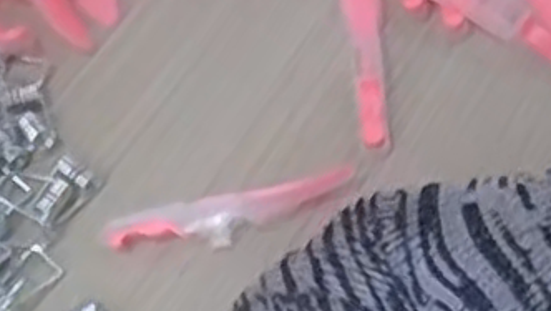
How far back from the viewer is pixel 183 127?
13.94 inches

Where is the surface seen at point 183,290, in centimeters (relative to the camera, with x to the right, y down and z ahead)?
(-2.8, 4.1, 32.1)

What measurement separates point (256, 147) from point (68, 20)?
80mm

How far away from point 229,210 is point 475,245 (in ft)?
0.34

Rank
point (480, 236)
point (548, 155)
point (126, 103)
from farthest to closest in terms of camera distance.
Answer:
point (126, 103) → point (548, 155) → point (480, 236)

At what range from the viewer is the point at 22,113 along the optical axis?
0.35 meters

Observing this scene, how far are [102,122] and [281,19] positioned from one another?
7.0cm

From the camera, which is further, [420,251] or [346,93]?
[346,93]

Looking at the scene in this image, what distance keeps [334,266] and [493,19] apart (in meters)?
0.13

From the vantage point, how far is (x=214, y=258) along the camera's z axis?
12.71 inches

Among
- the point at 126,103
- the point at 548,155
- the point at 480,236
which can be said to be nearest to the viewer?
the point at 480,236

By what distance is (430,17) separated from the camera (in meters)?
0.35

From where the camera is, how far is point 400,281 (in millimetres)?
247

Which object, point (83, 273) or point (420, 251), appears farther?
point (83, 273)

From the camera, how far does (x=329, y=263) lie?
255 millimetres

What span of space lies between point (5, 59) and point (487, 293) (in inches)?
7.76

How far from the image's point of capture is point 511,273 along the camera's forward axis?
22.9 cm

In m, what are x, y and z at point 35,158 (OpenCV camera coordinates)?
(-0.078, 0.001, 0.344)

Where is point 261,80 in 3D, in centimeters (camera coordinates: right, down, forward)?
(-0.5, -2.6, 35.5)

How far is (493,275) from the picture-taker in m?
0.23

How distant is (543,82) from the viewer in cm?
33.6

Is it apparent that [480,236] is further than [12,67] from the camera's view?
No

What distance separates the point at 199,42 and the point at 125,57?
26 millimetres
